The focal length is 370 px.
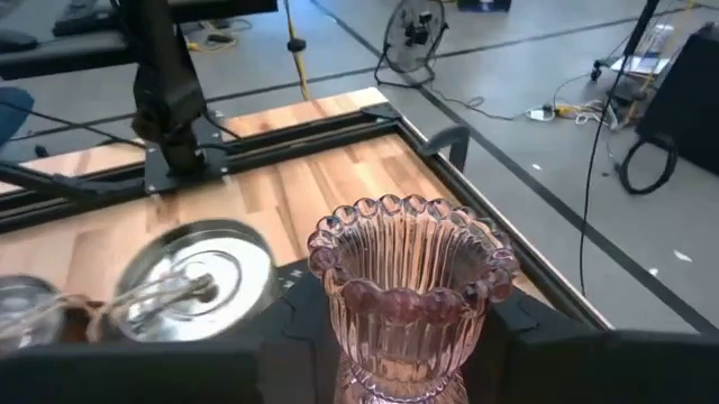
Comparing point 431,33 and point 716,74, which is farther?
point 431,33

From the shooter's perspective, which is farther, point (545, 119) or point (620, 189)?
point (545, 119)

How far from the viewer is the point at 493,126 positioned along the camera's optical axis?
95.26 inches

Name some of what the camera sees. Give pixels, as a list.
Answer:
- pink fluted glass holder (410, 279)

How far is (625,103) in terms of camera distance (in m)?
2.415

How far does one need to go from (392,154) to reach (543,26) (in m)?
4.118

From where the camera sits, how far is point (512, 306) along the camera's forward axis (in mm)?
71

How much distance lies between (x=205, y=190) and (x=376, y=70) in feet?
8.998

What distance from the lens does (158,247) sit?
195 millimetres

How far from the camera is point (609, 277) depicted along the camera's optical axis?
4.766 feet

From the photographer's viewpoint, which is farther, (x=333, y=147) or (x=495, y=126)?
(x=495, y=126)

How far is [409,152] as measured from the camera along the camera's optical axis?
638 millimetres

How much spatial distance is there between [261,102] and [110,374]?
2878 millimetres

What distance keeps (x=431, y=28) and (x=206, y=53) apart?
83.10 inches

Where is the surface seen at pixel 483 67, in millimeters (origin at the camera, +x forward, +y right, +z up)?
(3097, 1086, 1177)

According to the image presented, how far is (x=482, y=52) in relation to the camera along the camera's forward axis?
3362 mm

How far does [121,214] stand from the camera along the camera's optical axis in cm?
53.6

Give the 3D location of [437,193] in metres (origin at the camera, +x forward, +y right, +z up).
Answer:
(0.556, 0.124, 0.019)
